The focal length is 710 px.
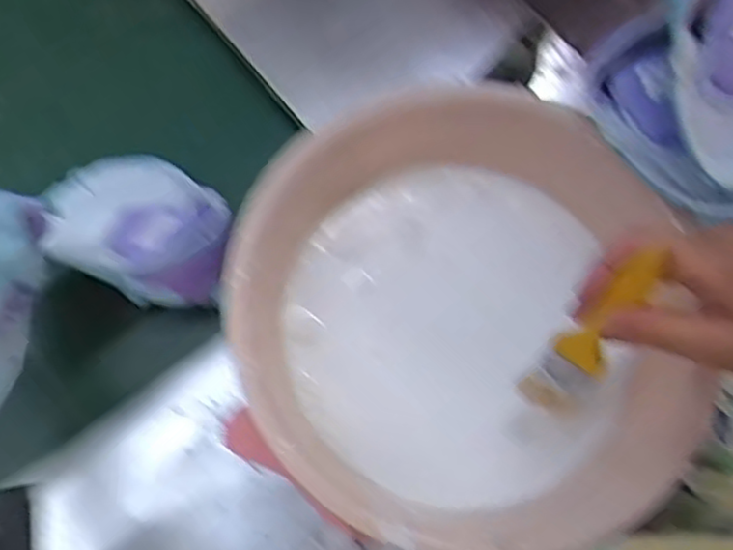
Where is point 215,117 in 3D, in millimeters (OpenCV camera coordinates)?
(-151, -157, 698)

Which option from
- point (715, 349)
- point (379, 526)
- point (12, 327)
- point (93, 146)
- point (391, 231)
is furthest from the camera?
point (93, 146)

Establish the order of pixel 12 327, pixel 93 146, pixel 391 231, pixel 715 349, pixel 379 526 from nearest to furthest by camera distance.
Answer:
pixel 715 349 → pixel 379 526 → pixel 12 327 → pixel 391 231 → pixel 93 146

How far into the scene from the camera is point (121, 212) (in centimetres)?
61.3

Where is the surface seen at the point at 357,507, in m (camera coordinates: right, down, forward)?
(-0.006, 0.138, 0.423)

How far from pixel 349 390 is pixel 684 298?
0.789ft

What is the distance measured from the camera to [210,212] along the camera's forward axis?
0.568 metres

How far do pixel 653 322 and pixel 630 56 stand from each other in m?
0.202

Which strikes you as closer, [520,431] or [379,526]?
[379,526]

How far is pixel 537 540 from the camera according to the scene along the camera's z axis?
1.395ft

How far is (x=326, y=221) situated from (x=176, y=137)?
0.242 m

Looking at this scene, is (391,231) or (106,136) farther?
(106,136)

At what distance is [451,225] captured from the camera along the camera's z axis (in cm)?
55.6

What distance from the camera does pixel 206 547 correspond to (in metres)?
0.521

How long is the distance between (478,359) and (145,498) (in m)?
0.271

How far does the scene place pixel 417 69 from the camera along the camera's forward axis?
0.662m

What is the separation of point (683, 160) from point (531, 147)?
106 mm

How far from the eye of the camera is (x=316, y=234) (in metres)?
0.546

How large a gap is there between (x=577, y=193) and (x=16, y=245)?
39.7 centimetres

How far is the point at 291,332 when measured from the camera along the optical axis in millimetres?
517

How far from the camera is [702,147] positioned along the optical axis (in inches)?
18.18

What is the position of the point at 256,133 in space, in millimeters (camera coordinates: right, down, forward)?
(-110, -140, 696)
